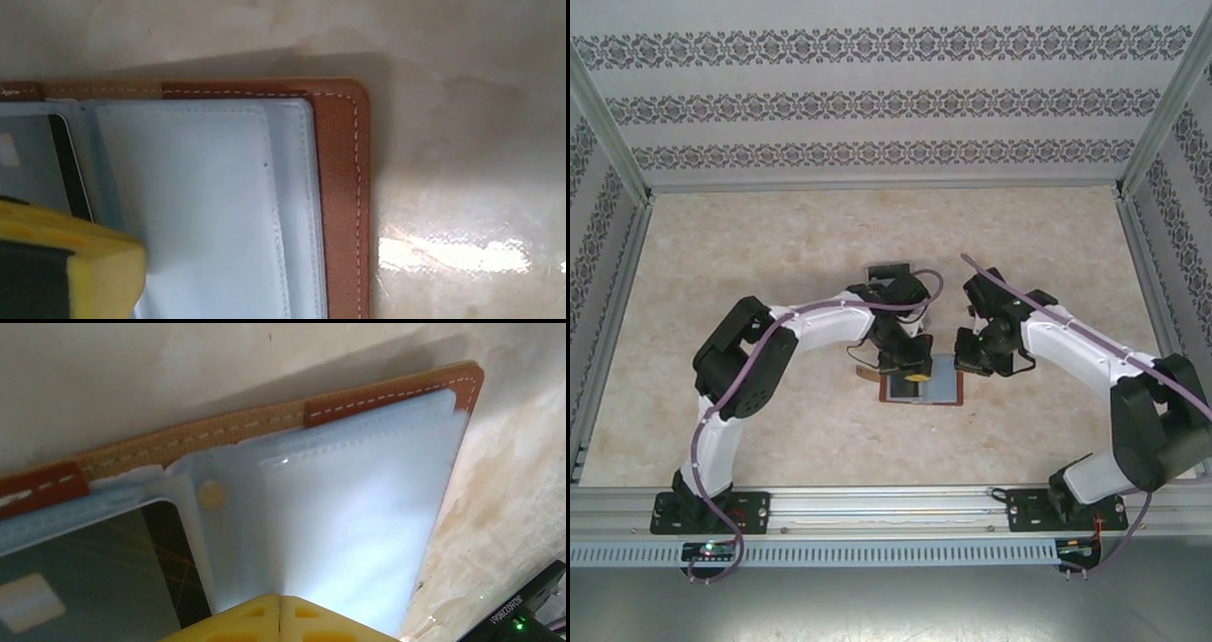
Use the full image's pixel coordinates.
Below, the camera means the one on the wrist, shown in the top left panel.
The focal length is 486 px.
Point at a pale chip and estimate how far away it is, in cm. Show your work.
Position in the image: (6, 159)
Opposite edges: (0, 133), (12, 167)
Apparent span = sqrt((12 - 0)^2 + (167 - 133)^2) = 36 px
True span: about 1.1 cm
Distance from the camera = focal length * true span / apparent span = 486 * 1.1 / 36 = 14.9 cm
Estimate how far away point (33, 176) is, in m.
0.15
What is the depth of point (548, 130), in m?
0.11
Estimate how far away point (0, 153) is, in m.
0.15
